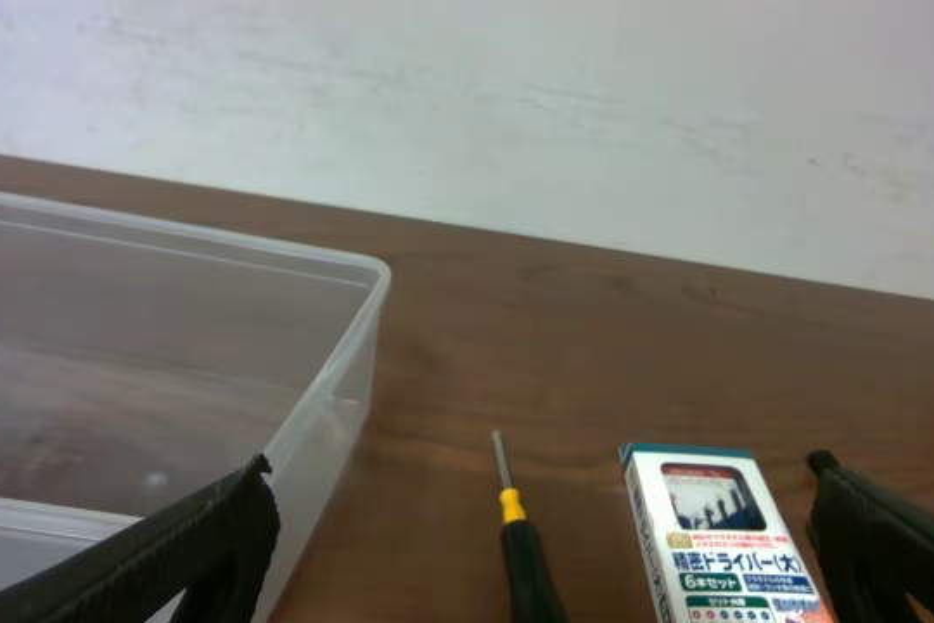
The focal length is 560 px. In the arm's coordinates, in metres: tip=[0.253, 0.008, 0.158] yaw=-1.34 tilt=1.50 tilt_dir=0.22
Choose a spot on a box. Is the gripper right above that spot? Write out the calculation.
Box: pixel (722, 556)
Where the gripper would land: below the picture
Error right in the picture ≈ 0.110 m
Error up in the picture ≈ 0.115 m
Picture right, in the arm's axes = (cos(yaw), sin(yaw)) = (cos(-1.34), sin(-1.34)) = (0.229, -0.973)
Picture up, in the arm's axes = (-sin(yaw), cos(yaw)) = (0.973, 0.229)
Move = error right · picture right + error up · picture up = 0.110 · (0.229, -0.973) + 0.115 · (0.973, 0.229) = (0.137, -0.081) m
Target = tip + move = (0.253, 0.008) + (0.137, -0.081) = (0.390, -0.073) m
Length of the move = √(0.137² + (-0.081)²) = 0.159 m
Lined up (within 0.02 m)? 0.159 ≥ 0.02, so no
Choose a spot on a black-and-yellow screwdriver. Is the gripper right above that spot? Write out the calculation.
Black-and-yellow screwdriver: pixel (533, 580)
Where the gripper would land: below the picture
Error right in the picture ≈ 0.019 m
Error up in the picture ≈ 0.104 m
Picture right, in the arm's axes = (cos(yaw), sin(yaw)) = (cos(-1.34), sin(-1.34)) = (0.229, -0.973)
Picture up, in the arm's axes = (-sin(yaw), cos(yaw)) = (0.973, 0.229)
Move = error right · picture right + error up · picture up = 0.019 · (0.229, -0.973) + 0.104 · (0.973, 0.229) = (0.106, 0.005) m
Target = tip + move = (0.253, 0.008) + (0.106, 0.005) = (0.359, 0.013) m
Length of the move = √(0.106² + 0.005²) = 0.106 m
Lined up (within 0.02 m)? 0.106 ≥ 0.02, so no
